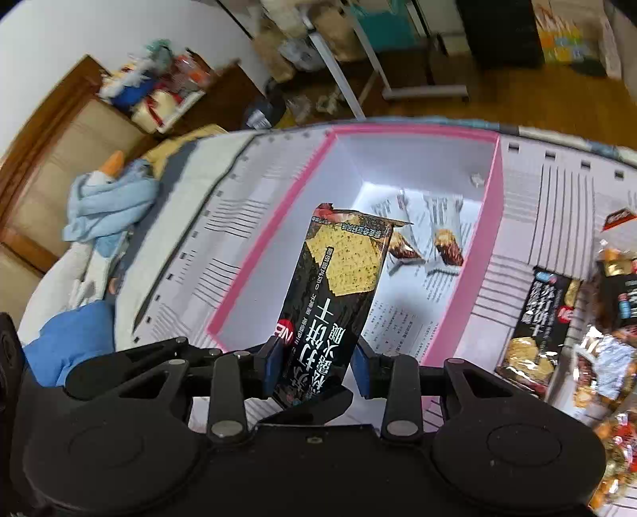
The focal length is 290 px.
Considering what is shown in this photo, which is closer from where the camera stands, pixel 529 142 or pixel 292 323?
pixel 292 323

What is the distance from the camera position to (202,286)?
1.571ft

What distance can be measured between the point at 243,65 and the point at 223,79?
1.921 ft

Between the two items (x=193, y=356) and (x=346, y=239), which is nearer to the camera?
(x=346, y=239)

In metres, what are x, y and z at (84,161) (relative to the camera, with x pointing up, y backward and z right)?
(0.446, -0.823, -0.884)

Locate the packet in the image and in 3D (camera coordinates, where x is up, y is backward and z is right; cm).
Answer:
(342, 271), at (0.2, -13.1, 1.3)

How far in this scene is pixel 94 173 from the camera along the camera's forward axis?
28.53 inches

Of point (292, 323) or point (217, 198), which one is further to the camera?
point (217, 198)

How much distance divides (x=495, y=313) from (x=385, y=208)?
17.1 centimetres

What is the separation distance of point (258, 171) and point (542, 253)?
1.667 feet

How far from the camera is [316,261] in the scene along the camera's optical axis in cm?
14.0

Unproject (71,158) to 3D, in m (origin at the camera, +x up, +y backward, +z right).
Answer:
(0.455, -0.781, -0.928)

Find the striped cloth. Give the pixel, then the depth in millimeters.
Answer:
[239, 207], 531 millimeters

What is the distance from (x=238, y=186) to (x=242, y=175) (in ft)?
0.102

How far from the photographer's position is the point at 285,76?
1430 mm

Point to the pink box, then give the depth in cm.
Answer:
(271, 247), 31.3 cm

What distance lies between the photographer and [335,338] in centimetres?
13.0

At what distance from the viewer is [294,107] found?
135.1 centimetres

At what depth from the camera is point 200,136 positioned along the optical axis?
0.887 metres

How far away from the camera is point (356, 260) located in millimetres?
127
